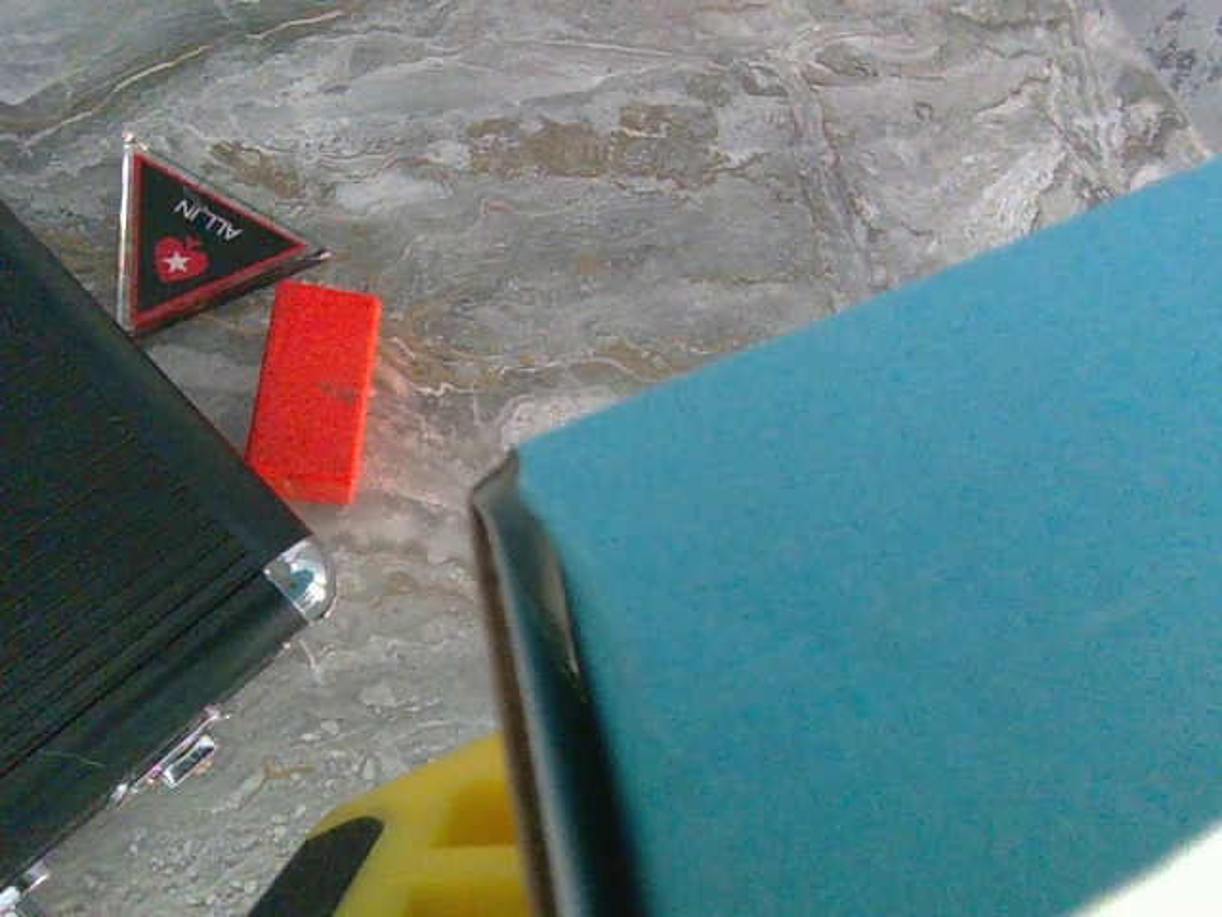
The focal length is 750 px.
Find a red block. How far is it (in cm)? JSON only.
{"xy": [314, 390], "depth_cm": 21.5}
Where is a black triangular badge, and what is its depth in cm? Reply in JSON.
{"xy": [189, 241], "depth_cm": 23.5}
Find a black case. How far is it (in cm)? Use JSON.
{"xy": [113, 572], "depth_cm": 15.6}
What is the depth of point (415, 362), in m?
0.260
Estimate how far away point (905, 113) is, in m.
0.397
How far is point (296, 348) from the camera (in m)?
0.216
